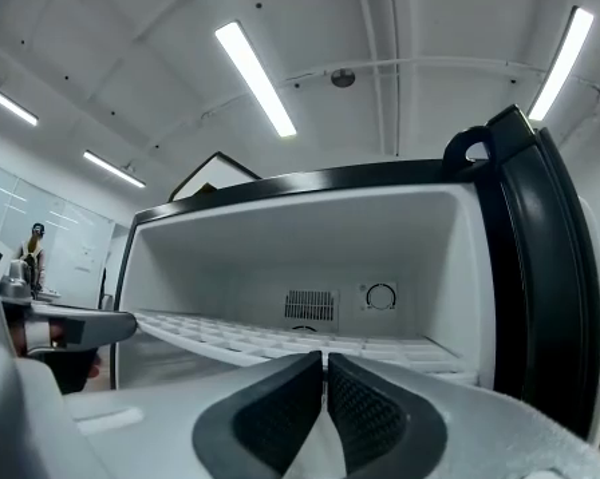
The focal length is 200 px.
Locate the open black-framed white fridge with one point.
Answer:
(299, 256)

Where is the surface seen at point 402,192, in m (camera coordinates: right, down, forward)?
(0.066, -0.032, 0.121)

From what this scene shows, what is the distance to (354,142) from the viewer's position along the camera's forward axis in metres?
2.71

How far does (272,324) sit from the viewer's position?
338 millimetres

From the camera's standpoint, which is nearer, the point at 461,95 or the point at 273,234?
the point at 273,234

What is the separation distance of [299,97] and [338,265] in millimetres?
2641

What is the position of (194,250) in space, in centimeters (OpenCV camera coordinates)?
(-15.2, 1.5, 28.0)

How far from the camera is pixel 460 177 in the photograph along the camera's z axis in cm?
10.6

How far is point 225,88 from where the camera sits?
7.301 ft

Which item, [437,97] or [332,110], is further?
[332,110]

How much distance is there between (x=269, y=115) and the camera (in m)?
1.75

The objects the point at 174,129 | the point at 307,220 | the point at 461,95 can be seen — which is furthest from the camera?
the point at 174,129

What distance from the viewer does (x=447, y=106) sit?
177.5 cm

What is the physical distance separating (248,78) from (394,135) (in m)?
1.91

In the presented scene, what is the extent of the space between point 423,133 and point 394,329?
287.8cm

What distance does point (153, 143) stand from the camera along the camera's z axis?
3.01 meters

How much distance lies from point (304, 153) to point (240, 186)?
315.3 cm

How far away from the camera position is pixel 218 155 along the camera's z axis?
211mm
